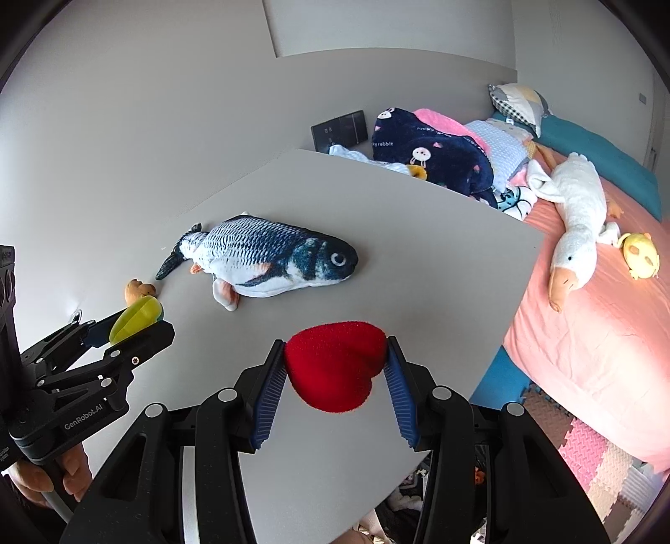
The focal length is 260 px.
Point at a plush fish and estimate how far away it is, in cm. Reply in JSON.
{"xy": [252, 255], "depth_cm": 21.9}
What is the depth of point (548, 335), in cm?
54.9
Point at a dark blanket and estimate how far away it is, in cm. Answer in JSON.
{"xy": [454, 163], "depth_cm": 43.7}
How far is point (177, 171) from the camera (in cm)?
35.8
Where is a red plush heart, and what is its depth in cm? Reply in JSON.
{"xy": [333, 361], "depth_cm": 9.7}
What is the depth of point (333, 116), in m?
0.517
